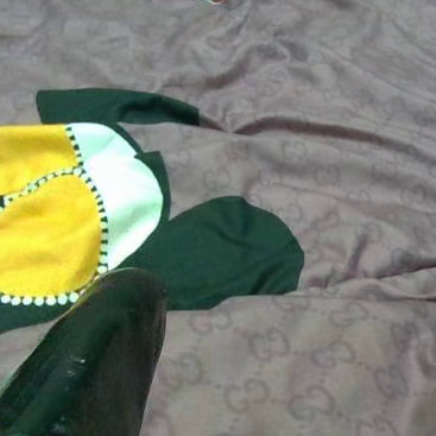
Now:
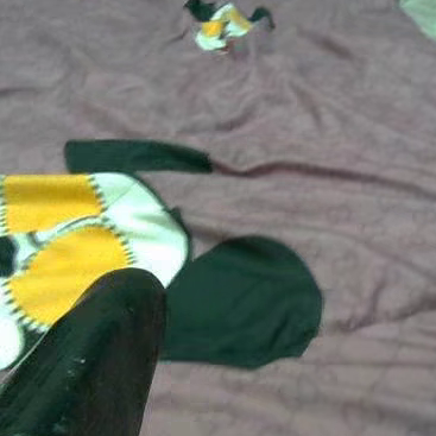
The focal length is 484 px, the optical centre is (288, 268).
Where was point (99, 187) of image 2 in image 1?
[75, 139]
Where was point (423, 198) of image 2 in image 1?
[422, 161]
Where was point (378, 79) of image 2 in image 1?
[379, 33]
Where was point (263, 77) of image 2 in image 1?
[257, 28]
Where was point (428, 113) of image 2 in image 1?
[431, 71]
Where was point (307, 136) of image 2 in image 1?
[301, 90]
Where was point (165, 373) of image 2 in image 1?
hidden
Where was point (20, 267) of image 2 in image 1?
out of view
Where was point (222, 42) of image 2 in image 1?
out of view
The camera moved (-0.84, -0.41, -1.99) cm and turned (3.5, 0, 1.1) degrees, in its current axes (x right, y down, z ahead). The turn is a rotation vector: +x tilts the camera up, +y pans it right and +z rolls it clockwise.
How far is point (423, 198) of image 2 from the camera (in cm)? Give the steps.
Same point in image 1: (422, 161)
Lens distortion: small
Corrected for the turn = (422, 161) rotated by (-3.5, 0, -1.1) degrees = (419, 189)
Disparity in y = 189 - 198 = -9 px, too small to triangulate
Estimated depth ≈ 35.6 cm
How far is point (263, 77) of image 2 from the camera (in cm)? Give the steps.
Same point in image 1: (257, 28)
Lens distortion: small
Corrected for the turn = (257, 28) rotated by (-3.5, 0, -1.1) degrees = (254, 64)
Disparity in y = 64 - 77 = -13 px
Pixels from centre = 64 - 268 = -204 px
Depth = (focal length × move down - pixels from centre × move ahead) / disparity = (484 × (-0.41) - (-204) × (-1.99)) / (-13) = (-198.44 - 405.96) / (-13) = -604.4 / (-13) = 46.5 cm
